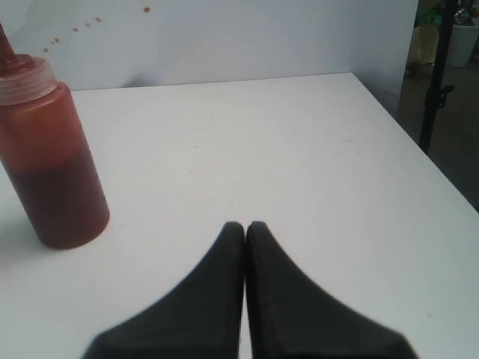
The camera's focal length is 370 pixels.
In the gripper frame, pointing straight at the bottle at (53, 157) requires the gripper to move down.
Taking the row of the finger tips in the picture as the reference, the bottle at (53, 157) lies above it.
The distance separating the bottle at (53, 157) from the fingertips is 0.25 m.
